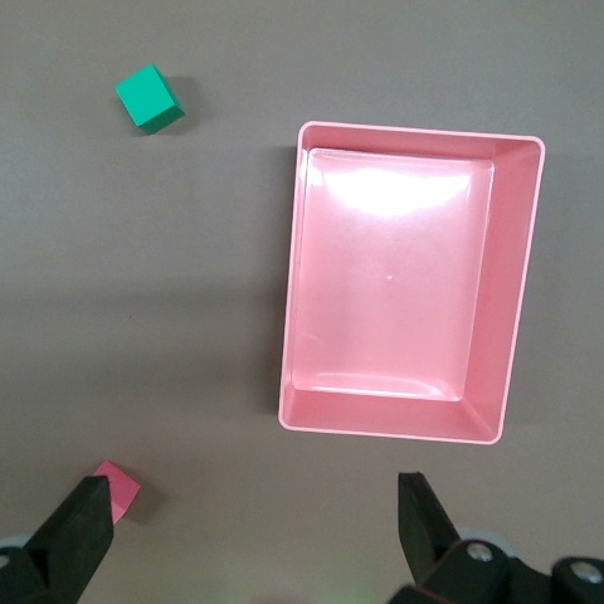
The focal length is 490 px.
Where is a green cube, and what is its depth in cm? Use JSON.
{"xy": [151, 103], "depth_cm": 52.4}
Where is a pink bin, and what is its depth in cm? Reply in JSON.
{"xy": [414, 219], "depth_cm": 58.4}
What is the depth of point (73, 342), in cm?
62.6
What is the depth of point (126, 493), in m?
0.634
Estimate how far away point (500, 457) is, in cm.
63.3
